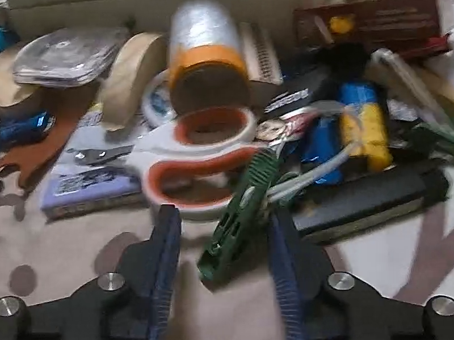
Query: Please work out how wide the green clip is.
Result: Approx. 15 millimetres
